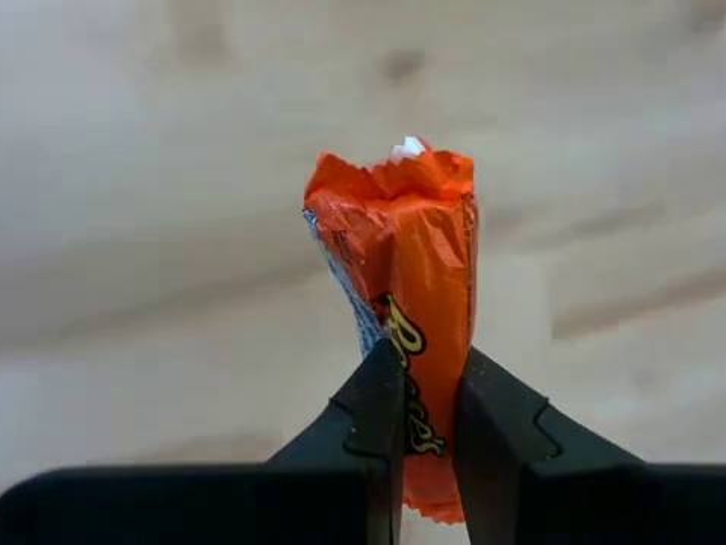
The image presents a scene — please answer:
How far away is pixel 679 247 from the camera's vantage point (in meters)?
0.220

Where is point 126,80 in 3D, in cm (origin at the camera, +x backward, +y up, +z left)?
(-18.2, 7.0, 8.6)

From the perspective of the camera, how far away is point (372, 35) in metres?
0.193

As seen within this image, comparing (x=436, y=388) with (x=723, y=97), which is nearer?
(x=436, y=388)

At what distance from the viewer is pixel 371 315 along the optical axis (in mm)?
95

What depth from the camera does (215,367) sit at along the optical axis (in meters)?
0.195

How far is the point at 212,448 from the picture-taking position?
197 mm

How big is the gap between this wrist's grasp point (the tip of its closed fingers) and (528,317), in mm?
119

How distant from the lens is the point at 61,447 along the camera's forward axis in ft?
0.621

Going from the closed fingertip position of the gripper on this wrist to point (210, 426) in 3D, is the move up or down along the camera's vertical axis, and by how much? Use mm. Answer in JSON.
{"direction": "down", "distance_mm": 41}

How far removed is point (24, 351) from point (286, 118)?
13.1cm

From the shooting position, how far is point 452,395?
89mm

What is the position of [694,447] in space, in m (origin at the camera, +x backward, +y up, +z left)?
(-0.231, -0.086, -0.163)

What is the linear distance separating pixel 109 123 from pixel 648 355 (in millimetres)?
248

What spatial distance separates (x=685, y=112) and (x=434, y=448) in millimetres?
209

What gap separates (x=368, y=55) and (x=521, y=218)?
9.2 cm

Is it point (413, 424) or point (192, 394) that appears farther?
point (192, 394)

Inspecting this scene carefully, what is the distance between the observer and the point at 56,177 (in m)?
0.181

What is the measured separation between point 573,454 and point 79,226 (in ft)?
0.606

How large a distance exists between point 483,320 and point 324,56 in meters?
0.125

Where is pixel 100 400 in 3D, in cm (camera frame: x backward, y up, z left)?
(-19.0, -4.9, 10.0)

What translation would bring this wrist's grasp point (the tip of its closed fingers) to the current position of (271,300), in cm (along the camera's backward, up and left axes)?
(-8.7, 0.9, 5.0)

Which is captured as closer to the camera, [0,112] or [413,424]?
[413,424]

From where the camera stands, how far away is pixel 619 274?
0.217m

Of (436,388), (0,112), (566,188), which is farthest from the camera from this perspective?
(566,188)

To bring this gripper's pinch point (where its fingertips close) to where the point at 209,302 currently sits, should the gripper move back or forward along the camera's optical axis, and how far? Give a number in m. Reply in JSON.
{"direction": "forward", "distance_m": 0.084}

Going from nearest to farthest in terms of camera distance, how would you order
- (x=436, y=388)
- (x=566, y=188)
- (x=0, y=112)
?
(x=436, y=388)
(x=0, y=112)
(x=566, y=188)
